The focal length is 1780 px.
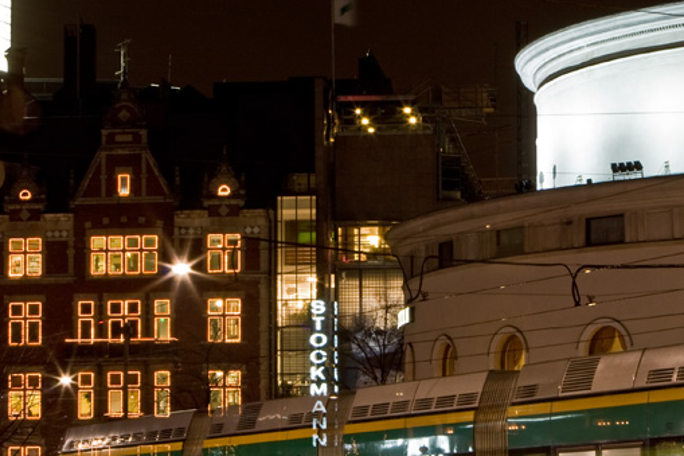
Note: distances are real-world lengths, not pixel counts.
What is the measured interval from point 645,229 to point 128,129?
110ft

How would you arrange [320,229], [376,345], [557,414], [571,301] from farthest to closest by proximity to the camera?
1. [376,345]
2. [571,301]
3. [320,229]
4. [557,414]

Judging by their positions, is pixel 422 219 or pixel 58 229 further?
pixel 58 229

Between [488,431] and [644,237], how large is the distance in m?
25.7

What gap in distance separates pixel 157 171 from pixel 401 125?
9.96 m

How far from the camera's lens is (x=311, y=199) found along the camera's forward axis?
2853 inches

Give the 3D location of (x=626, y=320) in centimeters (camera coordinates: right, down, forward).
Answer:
(688, 223, 4274)

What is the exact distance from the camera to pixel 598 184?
4326cm

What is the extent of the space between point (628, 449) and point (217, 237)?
5637cm

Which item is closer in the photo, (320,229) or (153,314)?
(320,229)

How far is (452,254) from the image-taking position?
4814 centimetres

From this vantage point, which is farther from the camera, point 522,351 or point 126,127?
point 126,127

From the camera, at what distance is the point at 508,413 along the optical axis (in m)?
17.7

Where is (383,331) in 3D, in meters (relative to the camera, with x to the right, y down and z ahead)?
(1.52, 3.79, 65.15)

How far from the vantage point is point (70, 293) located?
7208cm

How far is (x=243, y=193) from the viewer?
72.5m

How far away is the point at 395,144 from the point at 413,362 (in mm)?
22238

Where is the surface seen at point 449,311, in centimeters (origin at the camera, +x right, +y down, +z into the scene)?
(291, 226, 4821)

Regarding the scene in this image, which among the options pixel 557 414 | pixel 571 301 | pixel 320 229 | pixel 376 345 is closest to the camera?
pixel 557 414

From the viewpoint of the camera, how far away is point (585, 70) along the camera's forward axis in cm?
4881

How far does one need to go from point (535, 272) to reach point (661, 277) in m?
3.89

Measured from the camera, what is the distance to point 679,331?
1647 inches

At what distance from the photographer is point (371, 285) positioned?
6936 centimetres
